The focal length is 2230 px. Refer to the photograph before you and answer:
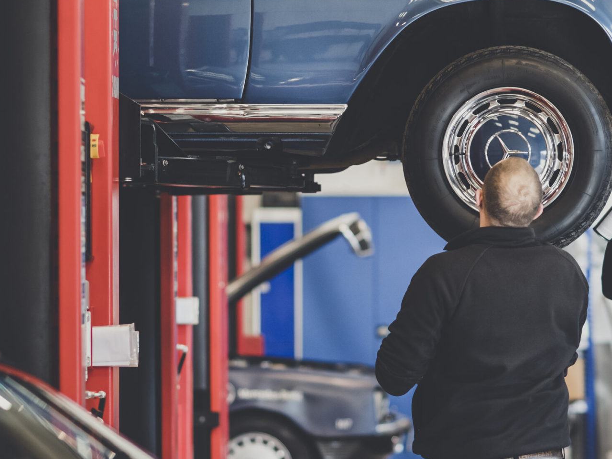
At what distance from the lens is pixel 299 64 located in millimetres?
7863

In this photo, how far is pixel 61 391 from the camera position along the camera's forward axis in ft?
21.0

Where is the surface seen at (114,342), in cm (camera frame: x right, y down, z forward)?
(-60, 35, 701)

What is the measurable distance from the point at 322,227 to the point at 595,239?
3382 mm

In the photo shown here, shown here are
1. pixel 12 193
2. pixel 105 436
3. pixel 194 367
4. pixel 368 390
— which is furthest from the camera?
pixel 368 390

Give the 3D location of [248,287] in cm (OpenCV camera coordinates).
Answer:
(-46, 47, 1801)

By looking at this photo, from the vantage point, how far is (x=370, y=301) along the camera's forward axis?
21.2m

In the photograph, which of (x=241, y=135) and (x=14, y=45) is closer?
(x=14, y=45)

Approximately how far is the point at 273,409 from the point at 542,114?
915cm

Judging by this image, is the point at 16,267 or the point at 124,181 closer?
the point at 16,267

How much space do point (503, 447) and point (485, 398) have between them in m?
0.15

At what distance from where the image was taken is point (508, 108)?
25.1ft

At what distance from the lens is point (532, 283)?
642 centimetres

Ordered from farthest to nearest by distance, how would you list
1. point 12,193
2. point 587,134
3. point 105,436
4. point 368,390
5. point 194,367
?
point 368,390, point 194,367, point 587,134, point 12,193, point 105,436

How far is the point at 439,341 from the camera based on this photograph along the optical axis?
6.45 metres

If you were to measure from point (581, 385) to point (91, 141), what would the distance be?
46.5 ft

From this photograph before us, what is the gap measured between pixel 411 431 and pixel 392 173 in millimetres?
3625

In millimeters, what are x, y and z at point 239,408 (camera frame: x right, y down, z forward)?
(-492, 1331, 16604)

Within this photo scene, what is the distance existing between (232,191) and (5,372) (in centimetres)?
363

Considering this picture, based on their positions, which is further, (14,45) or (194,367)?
(194,367)

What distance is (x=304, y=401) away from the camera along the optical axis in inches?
652

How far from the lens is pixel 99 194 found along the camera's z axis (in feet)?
23.8

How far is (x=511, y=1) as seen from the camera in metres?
8.07
